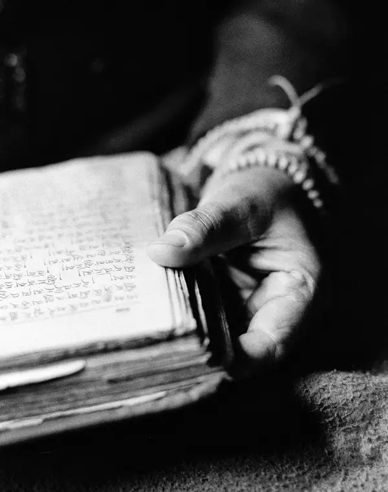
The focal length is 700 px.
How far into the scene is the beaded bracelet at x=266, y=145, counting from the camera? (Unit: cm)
Depth: 36.1 cm.

